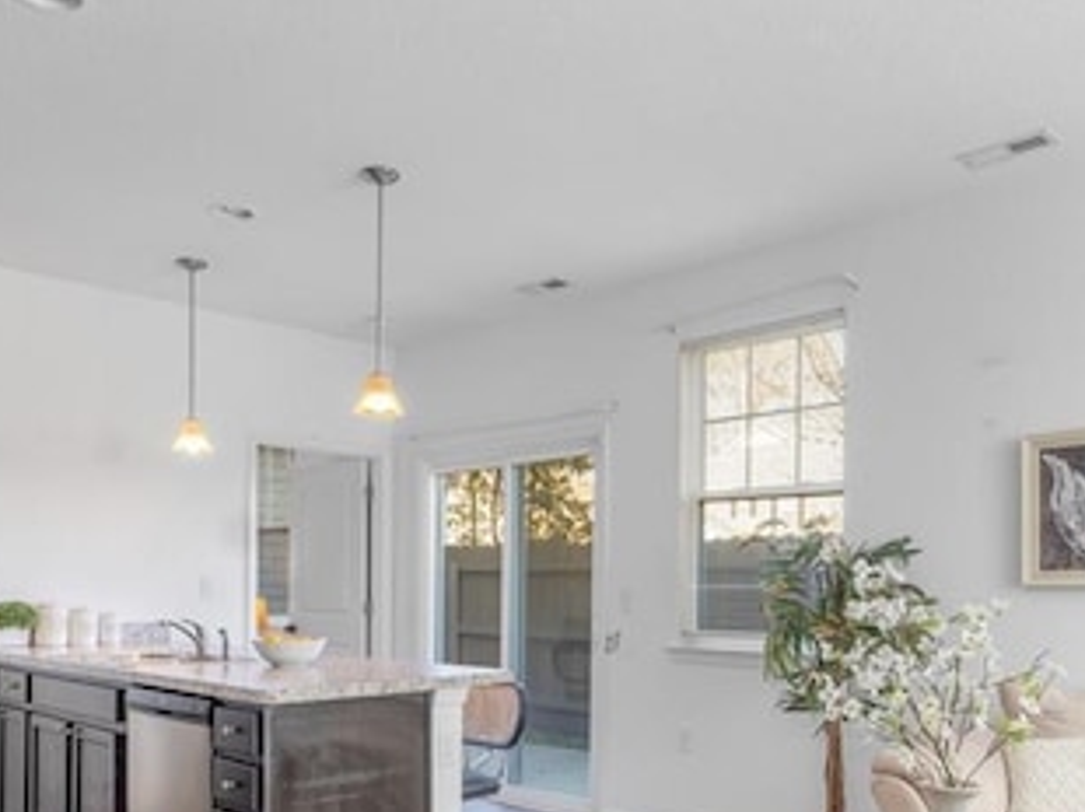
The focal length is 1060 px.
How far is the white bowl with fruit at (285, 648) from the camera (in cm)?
393.6
